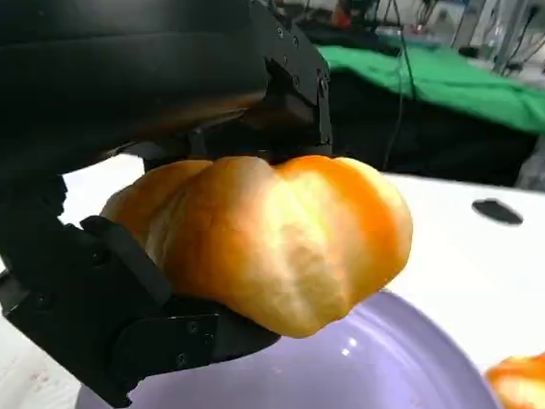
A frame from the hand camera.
The camera sees the green cloth seen at (461, 89) at a depth of 70.7 centimeters.
From the lens, the surface at (490, 100) is about 69.0 centimeters away.
The plate seen at (375, 384) is at a depth of 21.3 centimeters.
The camera is separated from the surface at (485, 58) by 130.6 centimeters.
From the camera, the surface at (537, 276) is more distant than the surface at (203, 397) by 15.4 centimeters.
